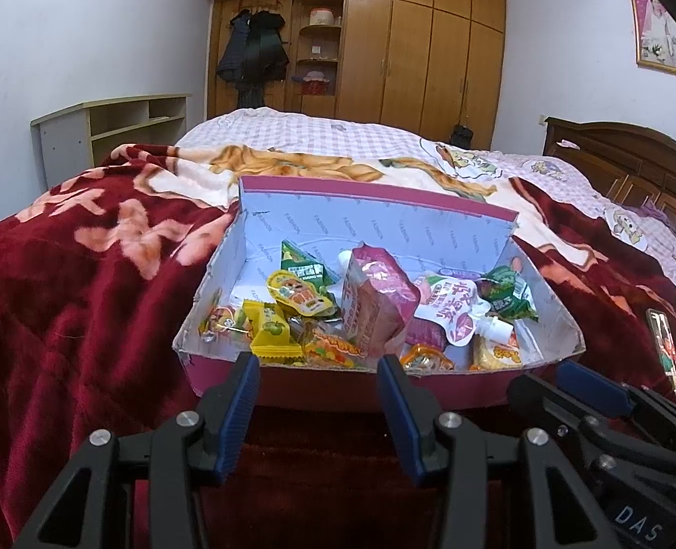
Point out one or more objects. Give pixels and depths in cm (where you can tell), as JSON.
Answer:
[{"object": "dark wooden headboard", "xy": [639, 160]}, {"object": "open pink cardboard box", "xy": [379, 235], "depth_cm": 29.0}, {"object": "white spouted pouch", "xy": [454, 307], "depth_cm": 21.4}, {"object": "green packet", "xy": [509, 290], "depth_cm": 23.2}, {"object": "red flowered blanket", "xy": [54, 260], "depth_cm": 20.0}, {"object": "low open shelf", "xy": [114, 125]}]

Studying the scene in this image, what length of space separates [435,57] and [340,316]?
120.10 inches

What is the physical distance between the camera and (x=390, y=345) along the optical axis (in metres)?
0.173

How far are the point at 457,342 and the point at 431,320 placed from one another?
0.024 m

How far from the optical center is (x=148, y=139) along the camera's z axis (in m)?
1.460

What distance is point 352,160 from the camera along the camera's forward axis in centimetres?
71.8

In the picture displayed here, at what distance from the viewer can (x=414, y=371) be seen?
5.82 inches

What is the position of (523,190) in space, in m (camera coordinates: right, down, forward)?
(0.503, -0.228, 0.697)

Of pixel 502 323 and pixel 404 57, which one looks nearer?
pixel 502 323

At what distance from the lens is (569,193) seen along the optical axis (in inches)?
34.79

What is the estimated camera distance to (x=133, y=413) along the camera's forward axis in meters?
0.138

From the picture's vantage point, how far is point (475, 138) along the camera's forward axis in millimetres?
2664

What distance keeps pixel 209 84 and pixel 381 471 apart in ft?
12.159

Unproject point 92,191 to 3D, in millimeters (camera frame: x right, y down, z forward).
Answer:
(-335, -119, 311)

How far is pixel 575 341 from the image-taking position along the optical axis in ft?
0.591

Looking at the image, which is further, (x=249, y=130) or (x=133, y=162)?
(x=249, y=130)

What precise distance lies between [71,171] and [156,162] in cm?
94.7
